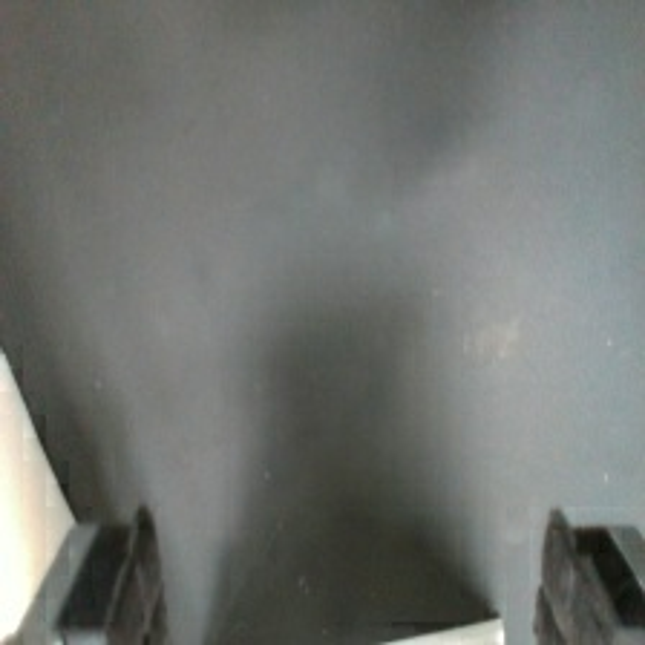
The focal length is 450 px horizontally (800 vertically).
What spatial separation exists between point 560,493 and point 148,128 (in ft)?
0.439

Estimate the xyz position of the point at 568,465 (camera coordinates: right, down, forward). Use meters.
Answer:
(0.074, 0.025, 0.139)

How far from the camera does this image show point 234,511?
0.148m

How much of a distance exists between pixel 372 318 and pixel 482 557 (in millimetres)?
63

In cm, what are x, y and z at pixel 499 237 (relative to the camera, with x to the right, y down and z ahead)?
(4.5, -1.2, 12.0)

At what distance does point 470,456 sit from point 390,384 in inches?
1.15

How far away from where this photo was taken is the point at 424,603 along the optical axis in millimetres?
157

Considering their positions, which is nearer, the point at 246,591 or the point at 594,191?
the point at 594,191

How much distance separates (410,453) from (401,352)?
0.068ft

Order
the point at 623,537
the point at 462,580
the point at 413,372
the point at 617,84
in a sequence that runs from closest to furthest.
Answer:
the point at 623,537
the point at 617,84
the point at 413,372
the point at 462,580

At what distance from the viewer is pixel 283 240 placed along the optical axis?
122 mm

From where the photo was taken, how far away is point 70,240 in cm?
12.4

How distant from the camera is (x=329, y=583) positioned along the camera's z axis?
15.5cm

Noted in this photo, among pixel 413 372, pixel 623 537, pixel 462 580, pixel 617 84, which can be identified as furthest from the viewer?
pixel 462 580

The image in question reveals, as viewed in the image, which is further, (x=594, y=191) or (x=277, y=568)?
(x=277, y=568)

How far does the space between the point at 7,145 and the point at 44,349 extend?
0.034 metres

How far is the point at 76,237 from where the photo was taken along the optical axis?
0.405 ft

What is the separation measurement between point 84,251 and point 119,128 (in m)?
0.024

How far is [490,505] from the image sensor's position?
0.473 feet

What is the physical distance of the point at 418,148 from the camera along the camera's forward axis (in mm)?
114

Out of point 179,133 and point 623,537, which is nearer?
point 623,537

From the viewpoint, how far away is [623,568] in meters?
0.072

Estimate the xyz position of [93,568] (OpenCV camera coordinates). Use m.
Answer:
(-0.037, 0.022, 0.072)
